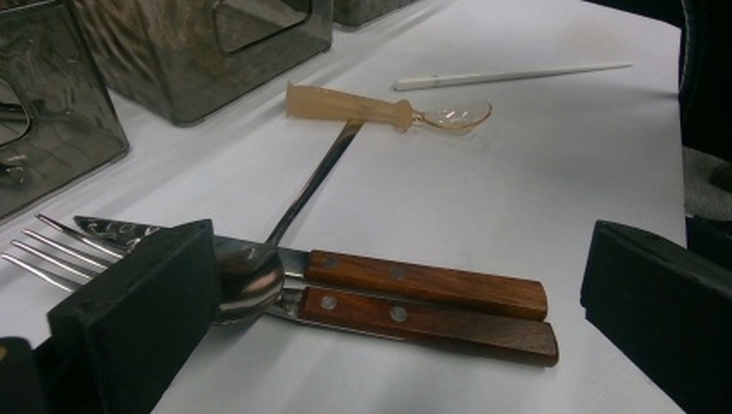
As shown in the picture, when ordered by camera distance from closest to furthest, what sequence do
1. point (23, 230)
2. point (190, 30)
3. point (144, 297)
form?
point (144, 297) < point (23, 230) < point (190, 30)

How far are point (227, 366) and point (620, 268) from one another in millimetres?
124

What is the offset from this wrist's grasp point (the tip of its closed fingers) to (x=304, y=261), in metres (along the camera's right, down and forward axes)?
(-0.035, 0.015, 0.042)

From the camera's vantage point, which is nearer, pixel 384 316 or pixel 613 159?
pixel 384 316

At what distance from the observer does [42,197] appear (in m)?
0.169

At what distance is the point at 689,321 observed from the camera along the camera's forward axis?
0.212 feet

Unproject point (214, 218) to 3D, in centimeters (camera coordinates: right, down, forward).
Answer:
(-7.1, 0.5, 17.6)

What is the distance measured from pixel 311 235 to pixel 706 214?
140.0 cm

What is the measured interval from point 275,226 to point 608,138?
23.6 centimetres

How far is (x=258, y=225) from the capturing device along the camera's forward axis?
0.176m

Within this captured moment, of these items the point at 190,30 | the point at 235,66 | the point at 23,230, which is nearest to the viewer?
the point at 23,230

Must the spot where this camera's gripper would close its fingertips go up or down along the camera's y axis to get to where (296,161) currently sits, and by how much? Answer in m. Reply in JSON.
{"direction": "up", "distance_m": 0.033}

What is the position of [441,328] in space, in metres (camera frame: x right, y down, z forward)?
(0.028, 0.045, 0.139)

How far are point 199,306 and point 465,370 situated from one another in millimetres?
104

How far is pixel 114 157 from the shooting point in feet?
0.630

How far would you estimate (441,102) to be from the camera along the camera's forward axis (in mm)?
269

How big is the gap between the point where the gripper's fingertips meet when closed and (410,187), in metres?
0.095

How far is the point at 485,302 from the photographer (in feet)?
0.480

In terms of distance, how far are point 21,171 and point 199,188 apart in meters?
0.069

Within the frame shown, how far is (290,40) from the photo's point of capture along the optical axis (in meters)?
0.256

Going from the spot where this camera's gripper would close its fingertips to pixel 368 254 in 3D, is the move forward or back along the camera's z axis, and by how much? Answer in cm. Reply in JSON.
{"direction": "forward", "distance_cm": 5.8}

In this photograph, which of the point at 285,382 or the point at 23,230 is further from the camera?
the point at 23,230

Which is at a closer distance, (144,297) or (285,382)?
(144,297)

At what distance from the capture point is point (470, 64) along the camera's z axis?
31.5 centimetres

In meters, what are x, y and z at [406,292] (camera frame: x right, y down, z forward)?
(0.016, 0.034, 0.149)

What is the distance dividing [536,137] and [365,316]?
184 millimetres

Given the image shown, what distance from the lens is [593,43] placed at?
14.88 inches
